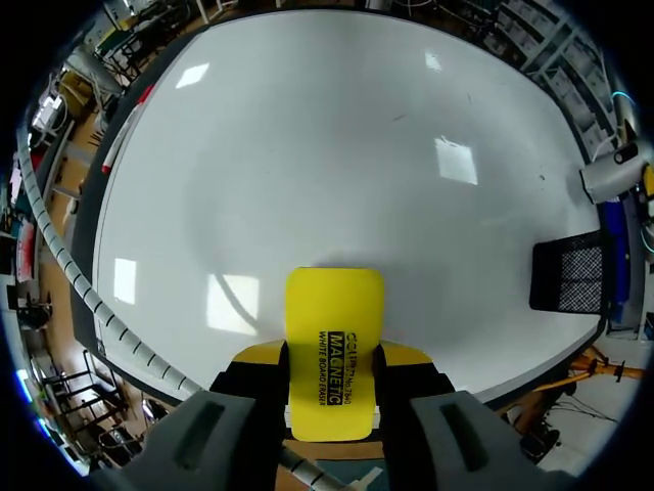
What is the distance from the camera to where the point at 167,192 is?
149 mm

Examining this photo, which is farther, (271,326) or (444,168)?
(444,168)

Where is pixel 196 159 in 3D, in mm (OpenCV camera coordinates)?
(-122, -82, 154)

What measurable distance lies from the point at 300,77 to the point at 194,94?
131mm

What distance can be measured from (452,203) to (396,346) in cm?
12.7

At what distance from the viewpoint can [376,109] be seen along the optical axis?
6.54 inches

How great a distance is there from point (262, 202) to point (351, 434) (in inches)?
6.41

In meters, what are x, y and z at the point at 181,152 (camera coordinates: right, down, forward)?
(-0.145, -0.094, 0.155)

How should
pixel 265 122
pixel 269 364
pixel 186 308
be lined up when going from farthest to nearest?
pixel 265 122, pixel 186 308, pixel 269 364

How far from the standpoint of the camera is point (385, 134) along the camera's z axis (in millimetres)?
163

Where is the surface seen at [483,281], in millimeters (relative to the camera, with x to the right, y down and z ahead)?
(129, 27, 150)

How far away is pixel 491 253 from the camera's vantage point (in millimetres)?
153

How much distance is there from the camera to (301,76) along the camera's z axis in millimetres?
170

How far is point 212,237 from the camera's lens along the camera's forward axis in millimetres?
146

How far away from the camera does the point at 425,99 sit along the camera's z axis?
0.564 feet

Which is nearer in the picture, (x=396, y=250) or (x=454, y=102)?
(x=396, y=250)

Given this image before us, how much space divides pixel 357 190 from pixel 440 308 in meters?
0.110

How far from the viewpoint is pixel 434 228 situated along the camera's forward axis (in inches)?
6.04

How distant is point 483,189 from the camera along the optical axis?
6.32 inches

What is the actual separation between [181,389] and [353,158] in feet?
0.828

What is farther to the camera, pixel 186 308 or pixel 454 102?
pixel 454 102

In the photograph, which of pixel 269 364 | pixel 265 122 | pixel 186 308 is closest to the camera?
pixel 269 364

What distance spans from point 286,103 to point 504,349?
31.3cm
